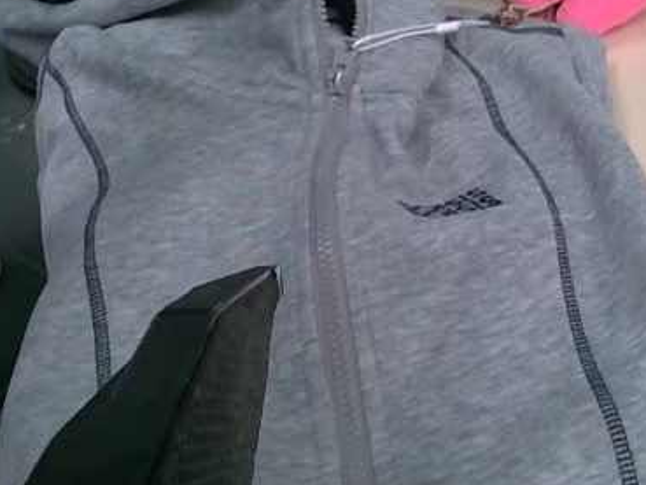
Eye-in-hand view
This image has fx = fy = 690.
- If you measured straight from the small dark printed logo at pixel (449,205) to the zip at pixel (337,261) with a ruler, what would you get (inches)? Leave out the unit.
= 2.2
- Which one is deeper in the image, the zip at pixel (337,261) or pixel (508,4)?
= pixel (508,4)
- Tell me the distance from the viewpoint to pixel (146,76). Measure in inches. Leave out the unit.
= 13.4
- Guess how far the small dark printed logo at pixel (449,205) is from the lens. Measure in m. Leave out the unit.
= 0.286
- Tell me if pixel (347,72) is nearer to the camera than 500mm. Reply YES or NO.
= YES
